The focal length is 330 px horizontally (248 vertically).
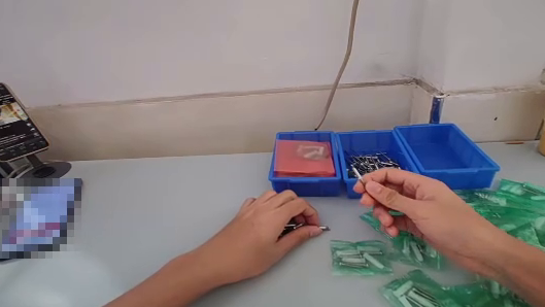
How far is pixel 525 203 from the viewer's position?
41.5 centimetres

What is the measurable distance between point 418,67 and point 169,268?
0.528 m

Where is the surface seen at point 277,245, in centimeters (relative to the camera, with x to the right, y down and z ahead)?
(0.6, 12.9, 38.2)

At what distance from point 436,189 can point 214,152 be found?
1.539ft

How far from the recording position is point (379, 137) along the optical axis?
54.8 cm

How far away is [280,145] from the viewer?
20.71 inches

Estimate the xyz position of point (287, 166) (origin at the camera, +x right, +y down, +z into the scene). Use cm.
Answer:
(2.1, 2.2, 46.8)

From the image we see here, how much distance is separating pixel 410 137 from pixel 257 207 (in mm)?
307

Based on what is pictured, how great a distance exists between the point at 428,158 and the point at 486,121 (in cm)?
12.7

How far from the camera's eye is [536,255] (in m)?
0.285

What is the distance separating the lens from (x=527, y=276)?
28.9cm

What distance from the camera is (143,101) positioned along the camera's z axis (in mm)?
631

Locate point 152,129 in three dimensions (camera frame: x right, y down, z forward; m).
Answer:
(-0.249, -0.068, 0.680)

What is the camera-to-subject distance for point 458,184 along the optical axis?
455 millimetres

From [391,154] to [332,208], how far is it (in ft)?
0.527

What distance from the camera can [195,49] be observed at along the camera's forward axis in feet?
1.877

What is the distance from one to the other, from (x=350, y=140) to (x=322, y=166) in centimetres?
12.2

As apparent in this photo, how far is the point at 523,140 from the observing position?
21.53 inches
